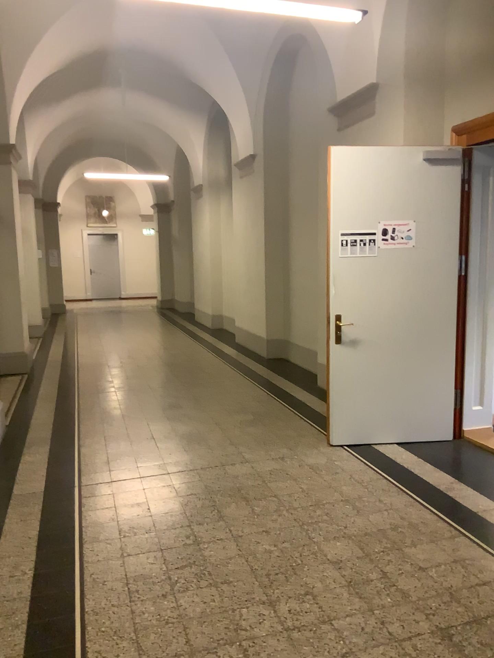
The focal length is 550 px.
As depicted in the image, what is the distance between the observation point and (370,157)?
417cm

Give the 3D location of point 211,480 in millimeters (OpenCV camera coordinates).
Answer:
(-241, 1098, 3773)

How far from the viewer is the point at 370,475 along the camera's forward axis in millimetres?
3797

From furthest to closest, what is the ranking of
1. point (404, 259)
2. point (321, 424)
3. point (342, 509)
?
point (321, 424) > point (404, 259) > point (342, 509)

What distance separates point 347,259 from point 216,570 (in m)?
2.50

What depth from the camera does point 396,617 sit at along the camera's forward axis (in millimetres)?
2350

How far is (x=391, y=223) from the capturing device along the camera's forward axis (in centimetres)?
424

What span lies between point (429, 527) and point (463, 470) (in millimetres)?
919

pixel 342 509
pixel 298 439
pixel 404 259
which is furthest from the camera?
pixel 298 439

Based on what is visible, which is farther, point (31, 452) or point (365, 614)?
point (31, 452)

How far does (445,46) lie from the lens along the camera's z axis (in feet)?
14.3

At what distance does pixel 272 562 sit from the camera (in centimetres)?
276

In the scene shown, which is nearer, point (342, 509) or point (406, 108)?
point (342, 509)

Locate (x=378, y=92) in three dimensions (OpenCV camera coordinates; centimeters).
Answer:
(117, -203, 483)

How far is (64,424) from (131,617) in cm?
286

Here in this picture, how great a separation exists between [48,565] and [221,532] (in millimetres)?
914

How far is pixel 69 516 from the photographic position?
327 cm

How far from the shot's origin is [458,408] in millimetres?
4508

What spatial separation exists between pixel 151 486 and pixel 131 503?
0.28m

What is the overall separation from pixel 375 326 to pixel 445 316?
1.89ft

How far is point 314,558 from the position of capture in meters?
2.80

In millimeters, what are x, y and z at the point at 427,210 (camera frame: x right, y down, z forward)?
(1414, -867, 4262)

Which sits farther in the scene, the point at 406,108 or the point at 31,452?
the point at 406,108
